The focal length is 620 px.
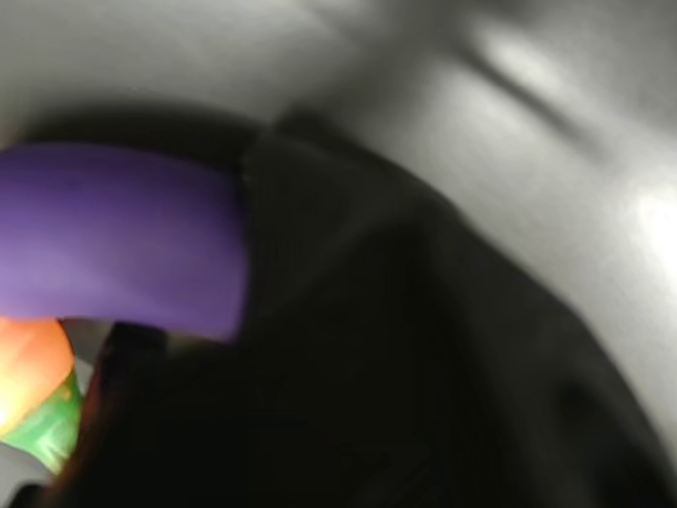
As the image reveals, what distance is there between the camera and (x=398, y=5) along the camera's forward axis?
0.106m

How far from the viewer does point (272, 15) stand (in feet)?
0.363

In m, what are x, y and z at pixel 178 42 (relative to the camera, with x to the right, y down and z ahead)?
(-0.032, -0.043, 0.116)

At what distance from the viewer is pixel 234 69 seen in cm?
11.9

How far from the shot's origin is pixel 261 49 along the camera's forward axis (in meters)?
0.116

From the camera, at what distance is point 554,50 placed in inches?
4.17

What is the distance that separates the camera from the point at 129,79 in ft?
0.405

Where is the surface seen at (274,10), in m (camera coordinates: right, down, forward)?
(-0.012, -0.046, 0.110)

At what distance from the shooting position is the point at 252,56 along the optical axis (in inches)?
4.60

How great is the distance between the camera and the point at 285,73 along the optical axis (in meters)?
0.118
